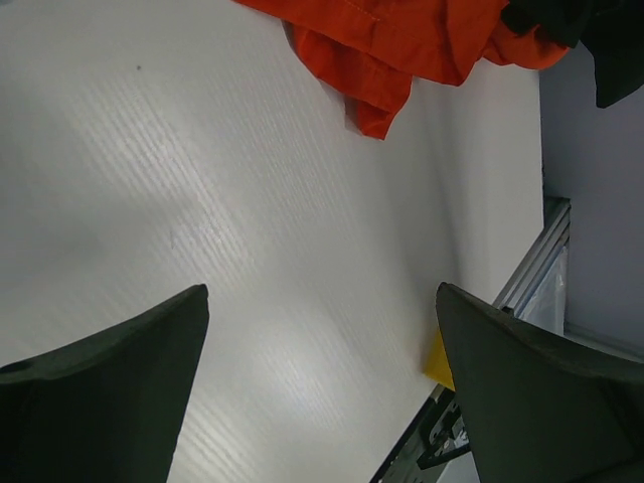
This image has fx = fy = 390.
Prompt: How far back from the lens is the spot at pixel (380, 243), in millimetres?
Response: I'd estimate 297 millimetres.

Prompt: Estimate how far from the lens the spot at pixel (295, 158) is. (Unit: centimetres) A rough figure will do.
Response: Its depth is about 22 centimetres.

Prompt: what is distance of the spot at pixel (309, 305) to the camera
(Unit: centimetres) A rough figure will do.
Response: The camera is 26 centimetres from the spot at pixel (309, 305).

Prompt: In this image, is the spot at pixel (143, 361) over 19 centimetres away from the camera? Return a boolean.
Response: False

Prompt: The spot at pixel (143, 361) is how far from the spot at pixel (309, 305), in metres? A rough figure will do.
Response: Just about 0.17 metres.

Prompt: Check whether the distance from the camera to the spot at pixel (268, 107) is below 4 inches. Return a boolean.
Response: False

